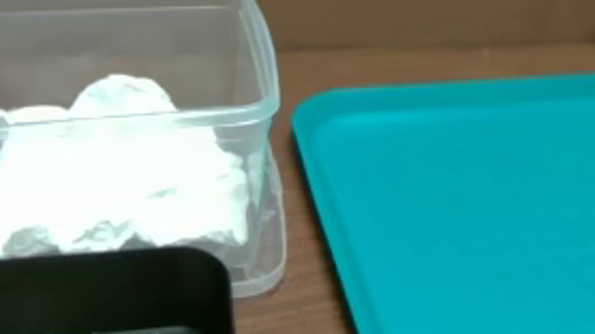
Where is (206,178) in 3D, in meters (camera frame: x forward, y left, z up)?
(0.340, 0.043, -0.005)

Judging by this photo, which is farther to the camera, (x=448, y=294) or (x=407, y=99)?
(x=407, y=99)

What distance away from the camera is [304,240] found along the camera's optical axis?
1.289ft

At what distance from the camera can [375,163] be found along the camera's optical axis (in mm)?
458

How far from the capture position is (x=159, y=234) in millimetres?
361

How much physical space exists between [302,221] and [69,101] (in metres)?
0.184

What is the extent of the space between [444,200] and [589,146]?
133 mm

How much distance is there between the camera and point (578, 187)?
0.438 metres

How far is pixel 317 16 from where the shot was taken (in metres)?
0.615

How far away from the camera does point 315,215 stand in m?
0.414

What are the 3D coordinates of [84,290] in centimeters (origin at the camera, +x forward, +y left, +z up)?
(31.9, 9.4, -5.5)

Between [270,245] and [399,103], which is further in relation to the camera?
[399,103]

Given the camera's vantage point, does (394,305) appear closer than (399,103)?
Yes

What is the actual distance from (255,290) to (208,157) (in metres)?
0.074

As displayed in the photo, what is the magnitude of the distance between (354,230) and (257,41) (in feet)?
0.394

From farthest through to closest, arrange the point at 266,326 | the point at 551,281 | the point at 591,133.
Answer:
the point at 591,133
the point at 551,281
the point at 266,326

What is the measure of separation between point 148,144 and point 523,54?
0.427 meters

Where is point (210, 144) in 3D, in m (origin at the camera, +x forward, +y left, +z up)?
(0.313, 0.038, 0.010)

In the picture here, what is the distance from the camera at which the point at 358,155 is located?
469 mm

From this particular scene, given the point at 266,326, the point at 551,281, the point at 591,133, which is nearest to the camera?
the point at 266,326

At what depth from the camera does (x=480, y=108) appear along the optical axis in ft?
1.734

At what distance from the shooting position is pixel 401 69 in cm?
59.4

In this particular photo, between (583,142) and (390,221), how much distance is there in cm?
17.6
